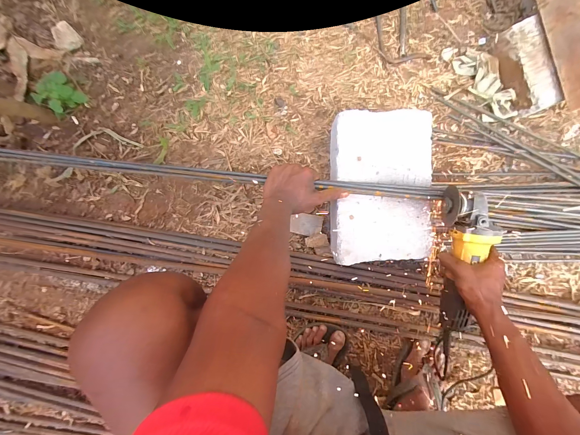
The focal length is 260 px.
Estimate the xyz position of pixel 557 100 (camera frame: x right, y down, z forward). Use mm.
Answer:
(596, -260, 575)

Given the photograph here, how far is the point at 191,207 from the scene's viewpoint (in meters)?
0.621

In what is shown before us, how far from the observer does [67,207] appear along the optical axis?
2.106ft

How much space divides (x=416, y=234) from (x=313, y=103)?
1.294 ft

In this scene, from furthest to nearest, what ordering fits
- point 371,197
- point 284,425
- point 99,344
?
1. point 371,197
2. point 284,425
3. point 99,344

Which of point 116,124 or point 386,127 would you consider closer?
point 386,127

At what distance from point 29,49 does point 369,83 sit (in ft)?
2.777

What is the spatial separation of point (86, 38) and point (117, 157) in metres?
0.318

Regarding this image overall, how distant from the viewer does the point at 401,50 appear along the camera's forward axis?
64.8cm

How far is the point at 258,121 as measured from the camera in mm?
640

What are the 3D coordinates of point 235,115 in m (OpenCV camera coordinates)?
(-0.135, -0.251, 0.638)

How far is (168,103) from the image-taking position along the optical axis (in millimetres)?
645

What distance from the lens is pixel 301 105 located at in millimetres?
646

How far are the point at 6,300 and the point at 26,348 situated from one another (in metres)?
0.128

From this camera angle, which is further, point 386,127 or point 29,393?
point 29,393

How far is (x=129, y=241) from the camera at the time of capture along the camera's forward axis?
0.607 m

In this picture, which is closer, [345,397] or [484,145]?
[345,397]

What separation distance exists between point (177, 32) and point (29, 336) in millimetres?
841

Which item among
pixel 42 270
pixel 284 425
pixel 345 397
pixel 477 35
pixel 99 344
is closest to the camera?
pixel 99 344

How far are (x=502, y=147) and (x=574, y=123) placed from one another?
200mm

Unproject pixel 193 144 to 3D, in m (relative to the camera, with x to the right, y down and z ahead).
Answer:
(-0.235, -0.178, 0.628)

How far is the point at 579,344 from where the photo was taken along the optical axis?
1.992 ft

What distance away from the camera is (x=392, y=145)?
0.547 metres
